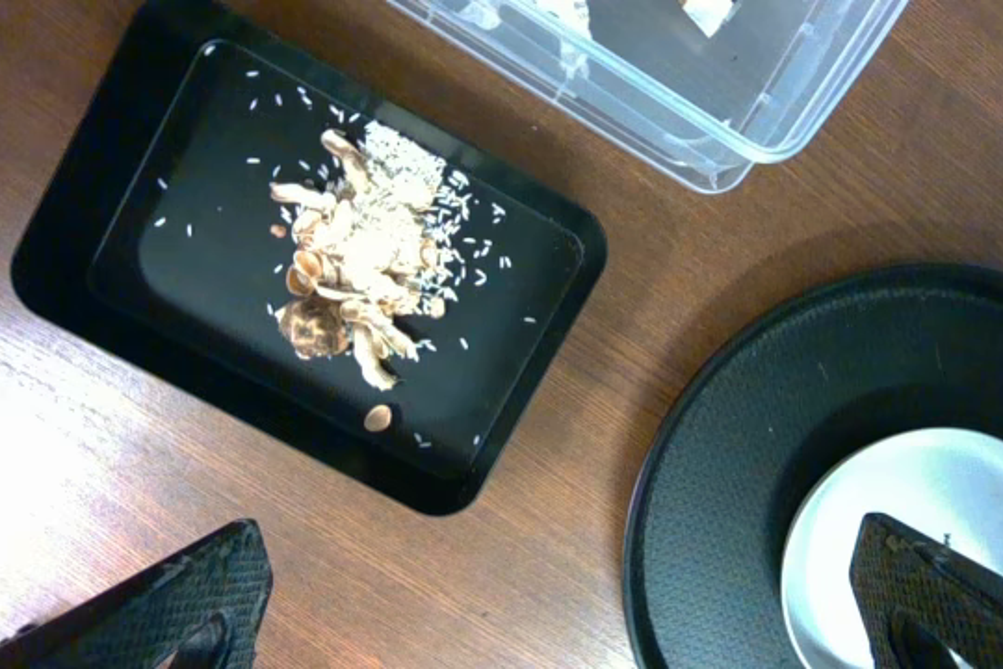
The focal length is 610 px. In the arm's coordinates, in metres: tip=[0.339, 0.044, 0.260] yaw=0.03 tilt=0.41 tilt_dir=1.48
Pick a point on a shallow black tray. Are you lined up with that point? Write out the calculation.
Shallow black tray: pixel (158, 290)
Spot straight below the gripper: (542, 374)
Error right in the picture ≈ -0.228 m
Error up in the picture ≈ 0.047 m
Picture right, in the arm's axes = (cos(yaw), sin(yaw)) = (cos(0.03), sin(0.03)) = (1.000, 0.030)
Picture up, in the arm's axes = (-sin(yaw), cos(yaw)) = (-0.030, 1.000)
Move = error right · picture right + error up · picture up = -0.228 · (1.000, 0.030) + 0.047 · (-0.030, 1.000) = (-0.229, 0.040) m
Target = tip + move = (0.339, 0.044) + (-0.229, 0.040) = (0.110, 0.084) m
Length of the move = √((-0.229)² + 0.040²) = 0.232 m
Lined up (within 0.02 m)? 0.232 ≥ 0.02, so no
